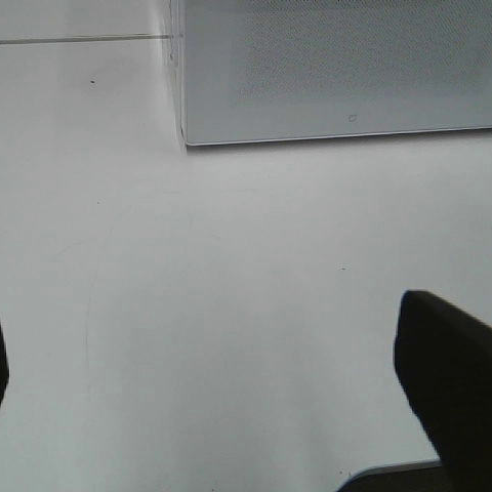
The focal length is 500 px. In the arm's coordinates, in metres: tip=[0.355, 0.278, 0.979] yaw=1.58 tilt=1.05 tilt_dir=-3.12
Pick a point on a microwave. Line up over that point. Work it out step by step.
Microwave: pixel (269, 69)
Where the gripper would land: below the picture
Gap right in the picture: about 0.060 m
Gap up in the picture: about 0.348 m
Picture right, in the arm's axes = (cos(yaw), sin(yaw)) = (cos(1.58), sin(1.58)) = (-0.009, 1.000)
Picture up, in the arm's axes = (-sin(yaw), cos(yaw)) = (-1.000, -0.009)
Move = gap right * picture right + gap up * picture up = 0.060 * (-0.009, 1.000) + 0.348 * (-1.000, -0.009) = (-0.349, 0.057) m
New position = tip + move = (0.355, 0.278) + (-0.349, 0.057) = (0.006, 0.335) m
Length of the move = sqrt((-0.349)^2 + 0.057^2) = 0.354 m
Lined up before moving (within 0.02 m)? 0.354 >= 0.02, so no
